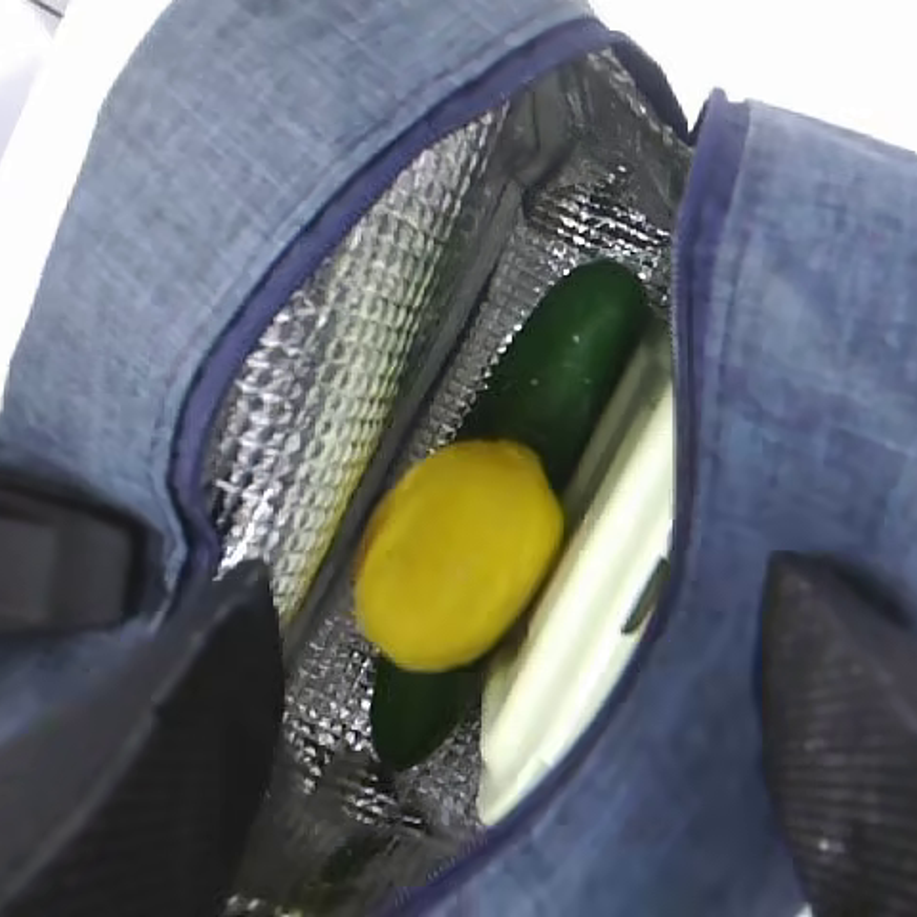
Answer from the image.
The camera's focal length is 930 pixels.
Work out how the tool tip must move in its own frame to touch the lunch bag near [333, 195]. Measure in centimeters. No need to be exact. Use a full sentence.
The gripper-frame move from the fingertips to the lunch bag is 2 centimeters to the left, 5 centimeters up and 3 centimeters forward.

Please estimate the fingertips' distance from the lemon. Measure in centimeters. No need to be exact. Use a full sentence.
The gap from the gripper tips to the lemon is around 11 centimeters.

